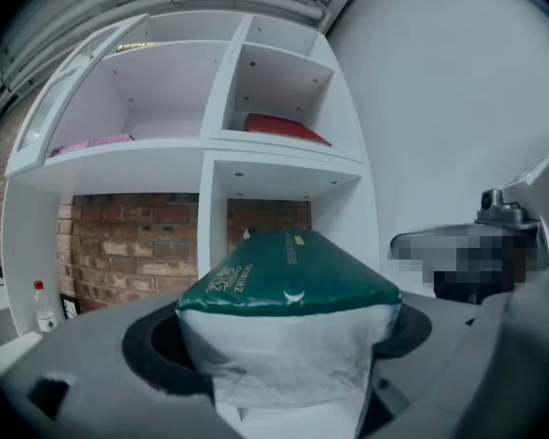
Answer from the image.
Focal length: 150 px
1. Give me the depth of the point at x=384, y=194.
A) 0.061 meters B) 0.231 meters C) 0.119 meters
B
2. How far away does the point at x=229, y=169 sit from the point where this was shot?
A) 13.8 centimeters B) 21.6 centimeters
B
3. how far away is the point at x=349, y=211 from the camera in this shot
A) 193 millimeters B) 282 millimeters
B
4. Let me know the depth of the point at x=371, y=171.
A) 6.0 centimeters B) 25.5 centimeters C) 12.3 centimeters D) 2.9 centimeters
B
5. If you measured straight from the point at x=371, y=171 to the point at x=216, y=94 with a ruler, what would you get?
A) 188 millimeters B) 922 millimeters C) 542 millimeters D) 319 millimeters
D
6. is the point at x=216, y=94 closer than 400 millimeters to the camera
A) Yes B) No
A
